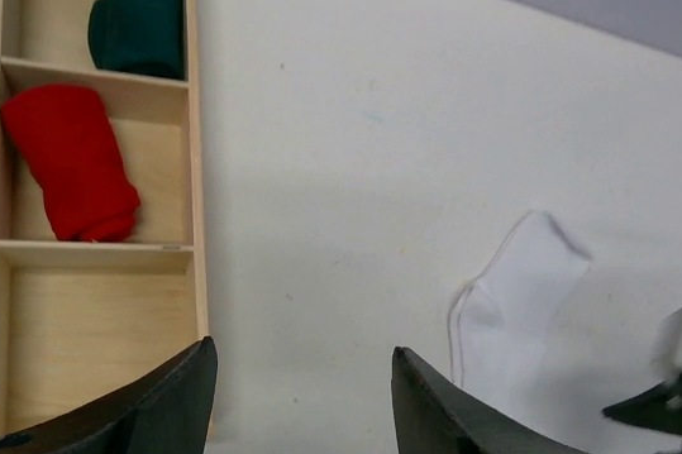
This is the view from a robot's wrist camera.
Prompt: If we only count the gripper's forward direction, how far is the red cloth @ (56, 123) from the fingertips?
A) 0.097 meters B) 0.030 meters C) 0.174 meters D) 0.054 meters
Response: C)

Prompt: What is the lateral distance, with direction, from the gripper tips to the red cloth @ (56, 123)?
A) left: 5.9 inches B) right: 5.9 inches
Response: A)

